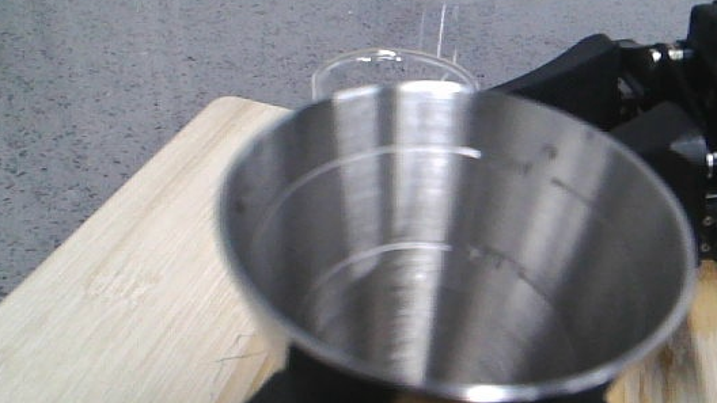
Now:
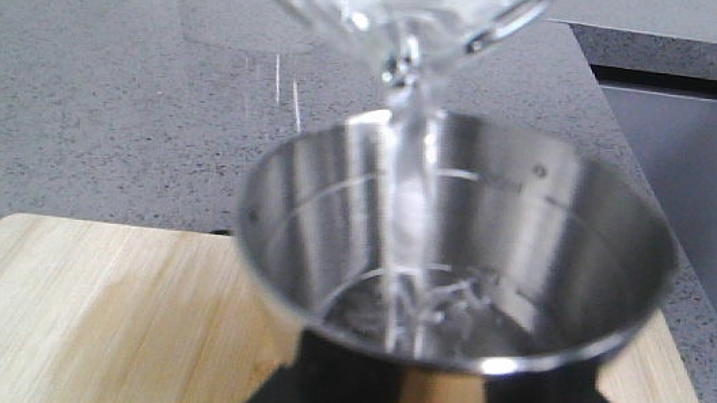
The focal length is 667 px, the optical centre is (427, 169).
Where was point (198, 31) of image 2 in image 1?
out of view
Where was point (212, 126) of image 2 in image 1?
[398, 46]
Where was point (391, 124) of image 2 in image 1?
moved
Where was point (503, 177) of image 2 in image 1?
moved
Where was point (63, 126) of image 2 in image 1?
[264, 33]
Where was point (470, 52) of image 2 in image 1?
moved
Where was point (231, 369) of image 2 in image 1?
hidden
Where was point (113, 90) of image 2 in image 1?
[308, 6]
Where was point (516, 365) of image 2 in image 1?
on the gripper
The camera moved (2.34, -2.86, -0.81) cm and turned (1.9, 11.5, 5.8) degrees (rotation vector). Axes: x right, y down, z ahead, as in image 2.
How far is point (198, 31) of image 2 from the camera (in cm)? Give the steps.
In image 1: out of view, so can't triangulate
Depth by eye ≈ 51.0 cm
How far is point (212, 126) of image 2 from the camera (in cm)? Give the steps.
In image 1: (398, 46)
Lens distortion: small
Corrected for the turn = (398, 46) rotated by (-1.9, -11.5, -5.8) degrees = (250, 76)
Parallax in y = 76 - 126 = -50 px
Pixels from centre = 76 - 169 = -93 px
Depth = (focal length · move down - pixels from centre · move ahead) / parallax = (667 · (-2.86) - (-93) · (-0.81)) / (-50) = (-1907.62 - 75.33) / (-50) = -1982.95 / (-50) = 39.7 cm
